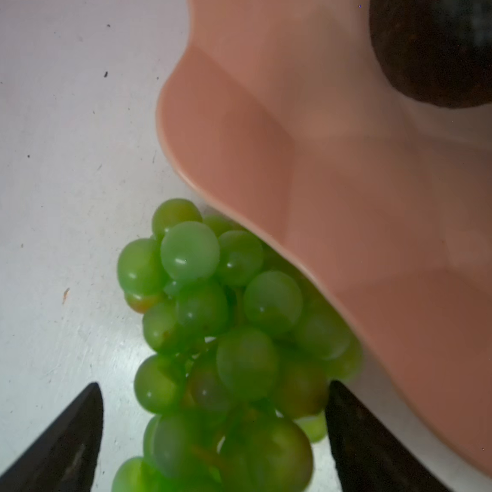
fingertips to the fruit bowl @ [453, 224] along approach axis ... 32 mm.
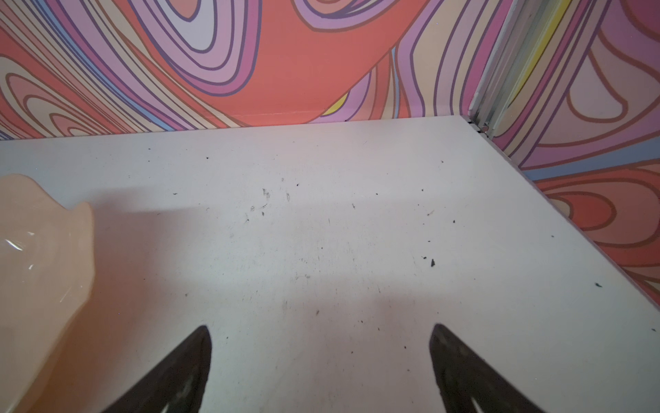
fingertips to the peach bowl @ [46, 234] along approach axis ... 93 mm.
